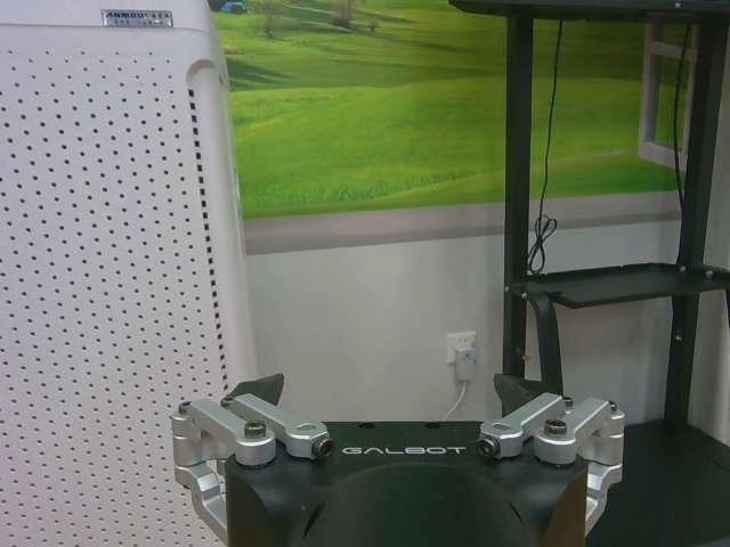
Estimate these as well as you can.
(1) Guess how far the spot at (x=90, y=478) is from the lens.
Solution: Estimated at 0.564 m.
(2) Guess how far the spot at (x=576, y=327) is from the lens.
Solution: Estimated at 1.278 m.
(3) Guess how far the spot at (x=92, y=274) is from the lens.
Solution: Estimated at 0.518 m.
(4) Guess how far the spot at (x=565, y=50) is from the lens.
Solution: Estimated at 1.112 m.
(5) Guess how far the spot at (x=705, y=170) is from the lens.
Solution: Estimated at 1.120 m.
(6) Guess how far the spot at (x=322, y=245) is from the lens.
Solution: Estimated at 1.094 m.
